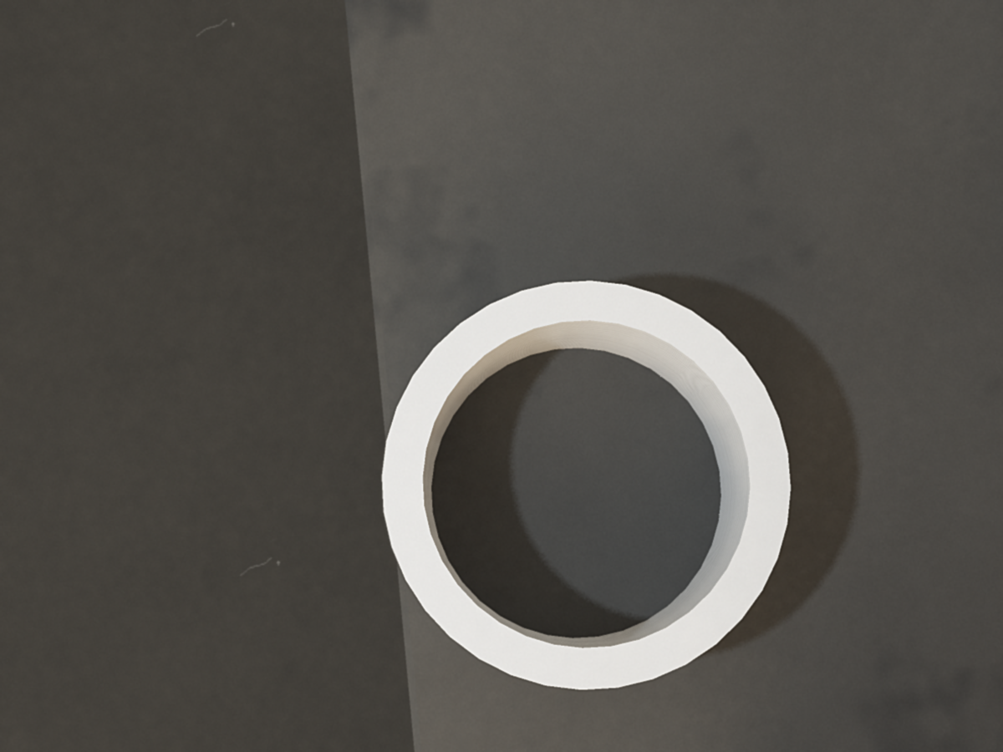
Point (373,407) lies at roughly 104.0cm from the camera.
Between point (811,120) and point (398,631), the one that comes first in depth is point (811,120).
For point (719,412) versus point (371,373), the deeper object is point (371,373).
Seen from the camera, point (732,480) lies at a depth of 39.2cm.
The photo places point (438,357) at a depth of 36.9cm.
